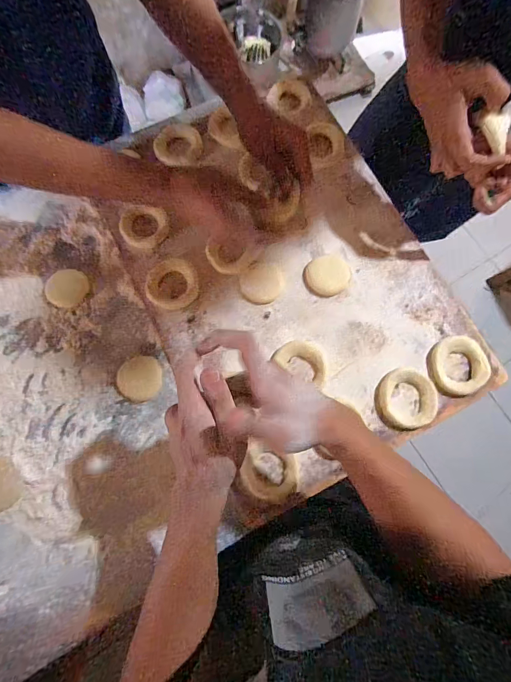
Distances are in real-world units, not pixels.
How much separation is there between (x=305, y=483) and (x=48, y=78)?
61.6cm

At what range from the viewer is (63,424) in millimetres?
475

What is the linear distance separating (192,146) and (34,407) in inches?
18.03

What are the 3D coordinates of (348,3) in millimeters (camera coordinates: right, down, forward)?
(353, -1278, 1311)

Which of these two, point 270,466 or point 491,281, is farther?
point 491,281

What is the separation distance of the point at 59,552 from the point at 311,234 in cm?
55.3

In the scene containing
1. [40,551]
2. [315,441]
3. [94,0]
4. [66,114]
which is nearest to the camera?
[315,441]

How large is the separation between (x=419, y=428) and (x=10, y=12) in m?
0.702

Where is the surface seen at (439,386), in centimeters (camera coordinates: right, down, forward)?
(26.0, 6.4, 49.0)

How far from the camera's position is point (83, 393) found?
0.482 meters

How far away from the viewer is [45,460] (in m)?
0.462

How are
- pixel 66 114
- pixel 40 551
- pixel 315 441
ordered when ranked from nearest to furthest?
1. pixel 315 441
2. pixel 40 551
3. pixel 66 114

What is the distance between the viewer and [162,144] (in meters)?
0.551

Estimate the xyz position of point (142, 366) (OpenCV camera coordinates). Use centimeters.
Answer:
(-15.9, 3.5, 48.4)

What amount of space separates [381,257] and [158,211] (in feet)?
1.148

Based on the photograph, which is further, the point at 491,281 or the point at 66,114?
the point at 491,281

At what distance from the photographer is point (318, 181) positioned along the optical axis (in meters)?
0.549

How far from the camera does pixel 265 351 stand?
1.643ft

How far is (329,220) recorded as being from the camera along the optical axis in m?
0.542

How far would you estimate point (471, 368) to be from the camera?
496 millimetres

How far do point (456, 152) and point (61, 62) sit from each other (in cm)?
52.8

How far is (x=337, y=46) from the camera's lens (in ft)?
4.740

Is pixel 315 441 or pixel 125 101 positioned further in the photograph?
pixel 125 101
